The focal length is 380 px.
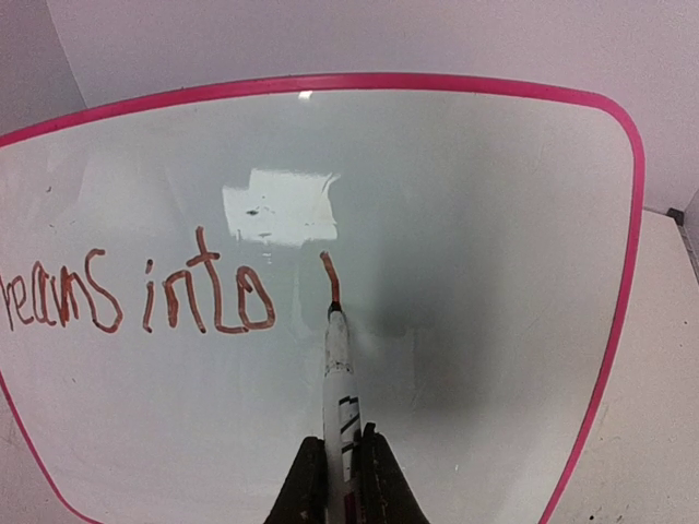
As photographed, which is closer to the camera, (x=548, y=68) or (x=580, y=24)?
(x=580, y=24)

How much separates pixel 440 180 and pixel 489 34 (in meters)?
0.38

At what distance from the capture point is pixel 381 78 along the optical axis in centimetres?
12.1

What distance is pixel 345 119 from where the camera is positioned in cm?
12.5

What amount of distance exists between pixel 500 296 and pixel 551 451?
9.4 centimetres

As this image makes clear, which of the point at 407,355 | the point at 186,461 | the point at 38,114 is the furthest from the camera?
the point at 38,114

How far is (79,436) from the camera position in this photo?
18.0 centimetres

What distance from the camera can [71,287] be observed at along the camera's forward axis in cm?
15.4

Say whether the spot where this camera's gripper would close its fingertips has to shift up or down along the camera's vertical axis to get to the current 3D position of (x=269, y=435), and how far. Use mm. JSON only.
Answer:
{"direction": "down", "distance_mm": 29}

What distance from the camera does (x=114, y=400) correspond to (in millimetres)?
168

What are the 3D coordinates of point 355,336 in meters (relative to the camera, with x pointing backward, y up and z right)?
(-0.147, -0.029, 0.005)

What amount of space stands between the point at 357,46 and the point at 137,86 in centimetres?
46.1

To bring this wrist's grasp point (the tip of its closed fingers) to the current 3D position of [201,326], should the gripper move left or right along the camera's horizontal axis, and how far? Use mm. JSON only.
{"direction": "left", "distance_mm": 62}

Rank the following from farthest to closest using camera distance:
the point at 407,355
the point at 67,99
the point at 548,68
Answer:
the point at 67,99
the point at 548,68
the point at 407,355

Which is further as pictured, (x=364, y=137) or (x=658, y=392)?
(x=658, y=392)

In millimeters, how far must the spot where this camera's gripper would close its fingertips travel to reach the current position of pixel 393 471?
22

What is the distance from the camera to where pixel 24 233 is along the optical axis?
149 mm

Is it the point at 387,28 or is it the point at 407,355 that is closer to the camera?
the point at 407,355

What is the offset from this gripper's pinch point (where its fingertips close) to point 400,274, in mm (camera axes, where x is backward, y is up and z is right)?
(-45, 47, 20)

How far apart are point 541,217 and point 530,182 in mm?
14

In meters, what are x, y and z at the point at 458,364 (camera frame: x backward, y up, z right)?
(-0.146, -0.041, 0.048)

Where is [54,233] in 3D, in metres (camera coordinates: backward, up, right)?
(-0.147, 0.015, -0.141)

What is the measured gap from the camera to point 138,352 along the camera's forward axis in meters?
0.16

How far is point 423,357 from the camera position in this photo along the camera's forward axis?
0.15m

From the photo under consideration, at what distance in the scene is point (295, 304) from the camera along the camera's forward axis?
146 mm

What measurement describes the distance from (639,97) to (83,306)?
595 millimetres

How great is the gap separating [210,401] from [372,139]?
13.4 cm
